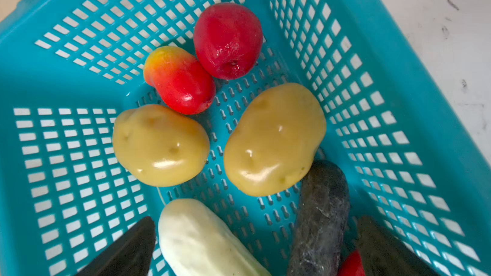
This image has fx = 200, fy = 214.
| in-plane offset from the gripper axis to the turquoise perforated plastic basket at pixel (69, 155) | 16.1 centimetres left, 2.3 centimetres down |
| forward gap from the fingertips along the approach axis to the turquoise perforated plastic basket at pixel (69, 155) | 8.2 centimetres |
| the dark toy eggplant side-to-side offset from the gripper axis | 4.6 centimetres right |
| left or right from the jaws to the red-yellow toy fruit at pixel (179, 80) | Left |
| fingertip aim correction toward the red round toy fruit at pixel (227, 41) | 2.0 centimetres left, 6.3 centimetres up |
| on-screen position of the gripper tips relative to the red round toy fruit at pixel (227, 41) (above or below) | Below |
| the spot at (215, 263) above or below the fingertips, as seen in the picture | Below |
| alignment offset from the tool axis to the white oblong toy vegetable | 3.4 centimetres left, 7.2 centimetres down |
